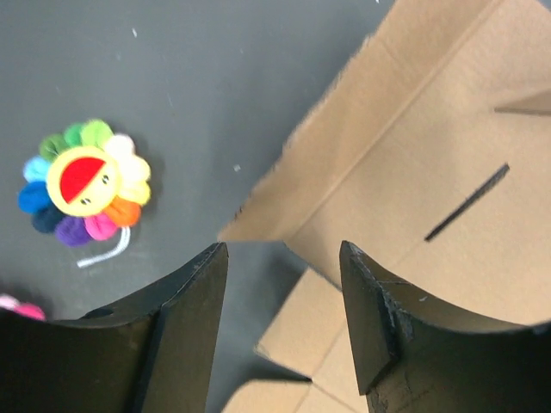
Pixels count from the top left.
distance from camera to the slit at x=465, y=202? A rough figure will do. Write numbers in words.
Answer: Nineteen centimetres.
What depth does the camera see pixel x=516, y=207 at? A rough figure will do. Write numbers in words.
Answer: Nineteen centimetres.
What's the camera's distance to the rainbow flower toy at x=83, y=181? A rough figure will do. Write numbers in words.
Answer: Eighteen centimetres.
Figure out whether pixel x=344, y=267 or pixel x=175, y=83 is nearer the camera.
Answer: Pixel x=344, y=267.
